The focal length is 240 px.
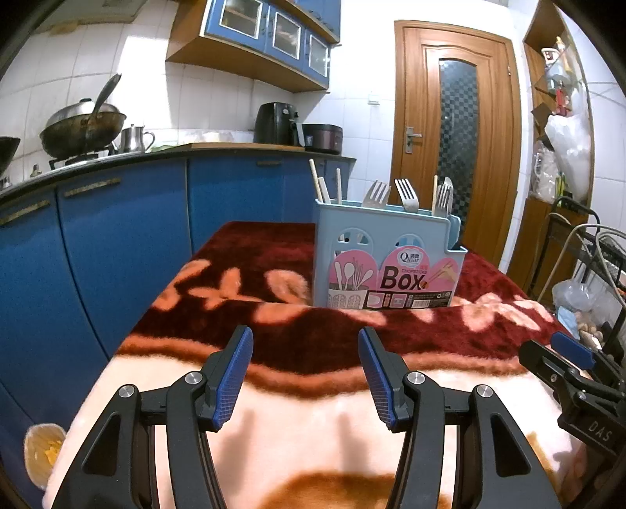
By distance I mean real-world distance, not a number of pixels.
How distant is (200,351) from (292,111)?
1.341m

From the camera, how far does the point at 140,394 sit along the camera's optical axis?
0.065 metres

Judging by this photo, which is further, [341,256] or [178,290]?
[178,290]

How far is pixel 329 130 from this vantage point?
1328 mm

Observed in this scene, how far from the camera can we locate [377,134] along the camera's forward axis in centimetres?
139.5

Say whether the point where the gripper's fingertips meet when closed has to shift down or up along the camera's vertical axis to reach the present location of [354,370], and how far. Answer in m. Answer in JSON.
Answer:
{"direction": "down", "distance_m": 0.048}

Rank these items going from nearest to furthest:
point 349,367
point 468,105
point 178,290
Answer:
point 349,367, point 178,290, point 468,105

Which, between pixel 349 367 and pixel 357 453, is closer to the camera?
pixel 357 453

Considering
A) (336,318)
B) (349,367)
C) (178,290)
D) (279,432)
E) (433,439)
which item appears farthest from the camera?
(178,290)

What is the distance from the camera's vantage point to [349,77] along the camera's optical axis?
1304mm

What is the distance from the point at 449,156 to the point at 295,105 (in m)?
1.194

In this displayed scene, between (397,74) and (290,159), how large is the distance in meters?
1.064

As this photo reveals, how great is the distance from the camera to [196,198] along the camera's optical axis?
0.648 m

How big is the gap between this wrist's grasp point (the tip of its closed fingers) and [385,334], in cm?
12.0

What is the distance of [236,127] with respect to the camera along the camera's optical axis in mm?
1230

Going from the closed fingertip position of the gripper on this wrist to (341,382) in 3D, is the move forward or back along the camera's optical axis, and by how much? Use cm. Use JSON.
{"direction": "forward", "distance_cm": 4.0}

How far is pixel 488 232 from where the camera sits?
123.1 cm

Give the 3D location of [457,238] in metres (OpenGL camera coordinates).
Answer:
(0.202, 0.039, -0.279)

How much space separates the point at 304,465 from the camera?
0.108 meters

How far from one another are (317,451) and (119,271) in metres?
0.620

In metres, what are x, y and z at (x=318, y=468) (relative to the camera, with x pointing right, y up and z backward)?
(0.006, -0.119, -0.107)

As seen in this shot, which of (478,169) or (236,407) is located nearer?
(236,407)

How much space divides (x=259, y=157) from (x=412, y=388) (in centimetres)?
90.1

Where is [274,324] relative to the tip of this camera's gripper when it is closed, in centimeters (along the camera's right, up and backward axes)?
(-3.2, -2.0, -9.8)

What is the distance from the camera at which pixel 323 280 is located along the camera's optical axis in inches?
10.18

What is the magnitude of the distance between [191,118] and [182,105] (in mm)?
97

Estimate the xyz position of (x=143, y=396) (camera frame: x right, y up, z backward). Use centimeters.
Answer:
(-6.1, -4.8, -6.5)
